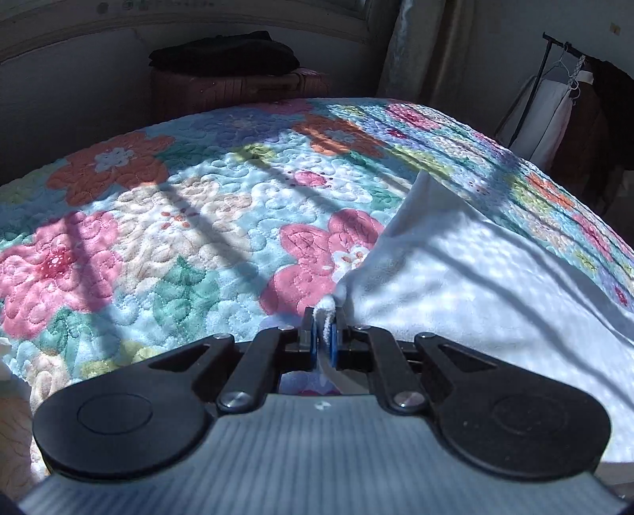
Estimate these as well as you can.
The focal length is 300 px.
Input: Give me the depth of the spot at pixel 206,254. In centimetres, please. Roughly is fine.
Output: 24 cm.
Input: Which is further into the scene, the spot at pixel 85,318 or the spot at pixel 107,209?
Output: The spot at pixel 107,209.
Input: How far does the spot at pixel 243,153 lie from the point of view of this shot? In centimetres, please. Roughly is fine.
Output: 39 cm.
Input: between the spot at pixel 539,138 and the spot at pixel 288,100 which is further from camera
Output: The spot at pixel 539,138.
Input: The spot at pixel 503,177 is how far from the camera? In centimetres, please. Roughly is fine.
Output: 56 cm.
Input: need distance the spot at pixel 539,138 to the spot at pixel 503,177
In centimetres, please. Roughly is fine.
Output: 59 cm.
